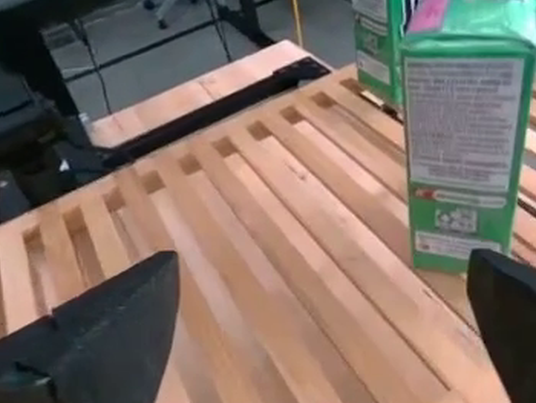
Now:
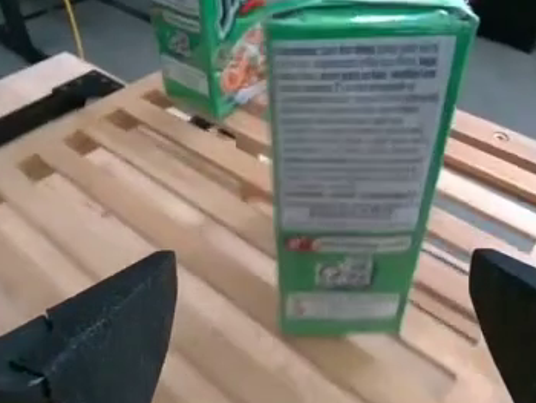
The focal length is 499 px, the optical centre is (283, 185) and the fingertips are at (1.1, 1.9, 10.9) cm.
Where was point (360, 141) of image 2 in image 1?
[462, 125]
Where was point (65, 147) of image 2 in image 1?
[280, 117]
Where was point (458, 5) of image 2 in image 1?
[529, 38]
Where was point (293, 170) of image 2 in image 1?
[417, 141]
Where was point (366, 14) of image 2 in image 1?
[465, 42]
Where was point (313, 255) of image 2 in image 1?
[433, 203]
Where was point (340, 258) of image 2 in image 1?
[453, 207]
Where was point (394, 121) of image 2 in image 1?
[484, 112]
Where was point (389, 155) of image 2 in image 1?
[483, 135]
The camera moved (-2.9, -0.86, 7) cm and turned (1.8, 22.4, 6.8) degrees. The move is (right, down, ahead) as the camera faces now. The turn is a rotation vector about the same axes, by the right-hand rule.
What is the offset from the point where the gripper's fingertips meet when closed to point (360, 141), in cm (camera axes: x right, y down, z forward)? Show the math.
Match in image 1: (462, 125)
Lens distortion: small
Without the rotation = (462, 125) rotated by (-1.8, -22.4, -6.8) degrees = (253, 136)
Disparity in x = 253 - 360 = -107 px
Pixels from centre = 253 - 283 = -30 px
Depth = (focal length * move right - pixels from centre * move ahead) / disparity = (499 * (-2.9) - (-30) * 7) / (-107) = (-1447.1 - (-210)) / (-107) = -1237.1 / (-107) = 11.6 cm
Right of the camera = (x - centre x) * depth / focal length = (360 - 283) * 11.6 / 499 = 1.8 cm
Down from the camera = (y - centre y) * depth / focal length = (141 - 185) * 11.6 / 499 = -1.0 cm
From the fingertips = (right, down, depth) - fingertips = (1.8, -1.0, 11.6) - (1.1, 1.9, 10.9) = (0.7, -2.9, 0.7) cm
If I closed now, would that point be between the fingertips? no
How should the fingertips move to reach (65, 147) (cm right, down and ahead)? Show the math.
Match in image 1: (280, 117)
Lens distortion: small
Without the rotation = (280, 117) rotated by (-1.8, -22.4, -6.8) degrees = (67, 141)
Disparity in y = 141 - 147 = -6 px, too small to triangulate
Estimated depth ≈ 26.2 cm
Right of the camera = (x - centre x) * depth / focal length = (65 - 283) * 26.2 / 499 = -11.4 cm
Down from the camera = (y - centre y) * depth / focal length = (147 - 185) * 26.2 / 499 = -2.0 cm
From the fingertips = (right, down, depth) - fingertips = (-11.4, -2.0, 26.2) - (1.1, 1.9, 10.9) = (-12.5, -3.9, 15.3) cm
If I closed now, would that point be between the fingertips? no
